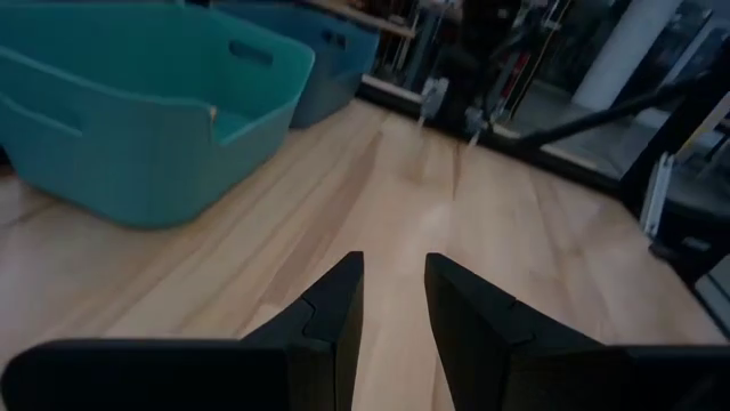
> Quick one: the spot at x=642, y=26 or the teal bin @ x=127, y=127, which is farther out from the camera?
Farther: the spot at x=642, y=26
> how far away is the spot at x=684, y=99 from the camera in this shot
I'd say 61.5 centimeters.
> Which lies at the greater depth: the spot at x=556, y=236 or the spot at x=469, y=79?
The spot at x=469, y=79 is more distant.
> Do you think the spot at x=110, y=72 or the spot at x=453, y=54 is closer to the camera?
Closer: the spot at x=110, y=72
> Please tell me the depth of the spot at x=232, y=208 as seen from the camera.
34.8 centimeters, roughly.
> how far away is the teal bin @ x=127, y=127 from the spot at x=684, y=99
They're about 79.7 centimeters apart.
